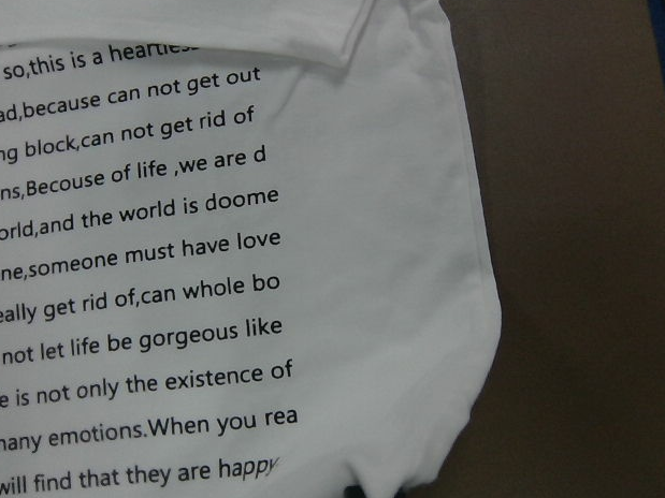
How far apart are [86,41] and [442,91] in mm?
196

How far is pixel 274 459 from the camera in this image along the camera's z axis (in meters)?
0.24

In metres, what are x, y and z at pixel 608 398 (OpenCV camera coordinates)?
(0.129, 0.070, 0.233)

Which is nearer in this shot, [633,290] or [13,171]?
[633,290]

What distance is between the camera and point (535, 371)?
0.779 ft

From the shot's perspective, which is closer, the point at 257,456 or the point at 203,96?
the point at 257,456

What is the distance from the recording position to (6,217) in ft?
0.87

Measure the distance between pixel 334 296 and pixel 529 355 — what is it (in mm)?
97

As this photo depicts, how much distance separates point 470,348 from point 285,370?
9.0 centimetres

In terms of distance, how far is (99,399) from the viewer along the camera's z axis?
0.25 metres

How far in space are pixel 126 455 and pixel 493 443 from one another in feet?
0.58

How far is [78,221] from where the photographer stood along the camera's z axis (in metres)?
0.26

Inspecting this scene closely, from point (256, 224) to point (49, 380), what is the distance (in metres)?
0.13

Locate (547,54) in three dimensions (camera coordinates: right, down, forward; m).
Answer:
(0.110, -0.100, 0.253)

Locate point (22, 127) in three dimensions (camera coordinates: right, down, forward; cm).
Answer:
(-16.9, -6.7, 27.0)

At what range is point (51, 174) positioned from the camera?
263mm

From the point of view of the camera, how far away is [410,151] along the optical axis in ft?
0.82

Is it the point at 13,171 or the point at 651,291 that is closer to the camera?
the point at 651,291

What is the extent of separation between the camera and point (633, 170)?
0.797 ft

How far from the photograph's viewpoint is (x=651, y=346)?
0.766 feet

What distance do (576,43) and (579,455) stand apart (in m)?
0.20
